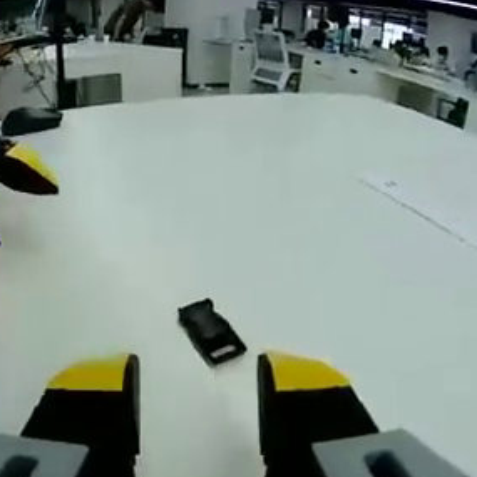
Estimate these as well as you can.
Does the buckle at pixel column 210, row 330 have a width larger than 0.99 centimeters? -> yep
How far is the white table at pixel column 471, row 359 from where the picture was taken (centimeters)? -> 14.8
